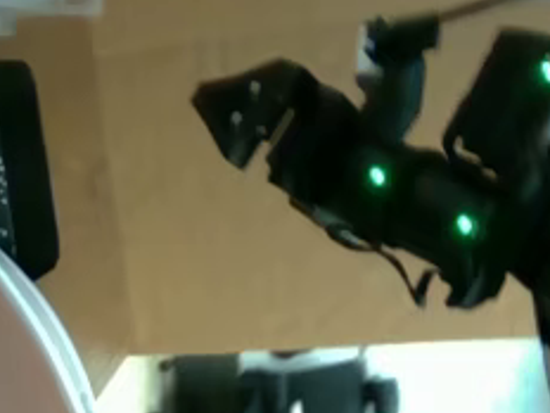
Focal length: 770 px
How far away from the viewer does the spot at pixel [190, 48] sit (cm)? roughly 95.4 centimetres
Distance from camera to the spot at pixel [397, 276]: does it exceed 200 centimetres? no
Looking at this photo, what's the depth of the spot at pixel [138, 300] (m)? roughly 1.038 metres
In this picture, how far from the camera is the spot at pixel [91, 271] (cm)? roughly 89.1 centimetres
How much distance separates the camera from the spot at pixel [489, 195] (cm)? roughly 42.5 centimetres
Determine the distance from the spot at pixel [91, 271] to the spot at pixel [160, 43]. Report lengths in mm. roughly 293 millimetres
